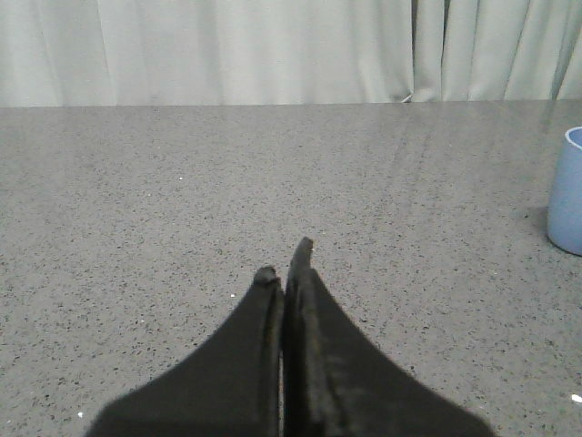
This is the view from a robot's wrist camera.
Operator: I want to know how far point column 451, row 219 is from the camera. (in cm)
Robot: From the lens, point column 451, row 219 is about 47.9 centimeters away.
Operator: how far away is point column 318, row 265 from point column 490, row 392
(in cm)
Robot: A string stretched from point column 490, row 392 to point column 318, row 265 would measure 16.8 centimeters.
Operator: Depth check: is point column 145, row 230 in front of point column 237, row 318 from the camera's point of view? (Y/N)
Robot: N
Operator: How far back is point column 318, row 265 relative to point column 490, row 392, as seen by the camera? (in cm)
Robot: Measured from the camera, point column 318, row 265 sits behind point column 490, row 392 by 11.2 centimeters.
Operator: Find the distance between point column 464, row 370 and the camera. (in cm)
Robot: From the lens, point column 464, row 370 is about 31.1 centimeters away.
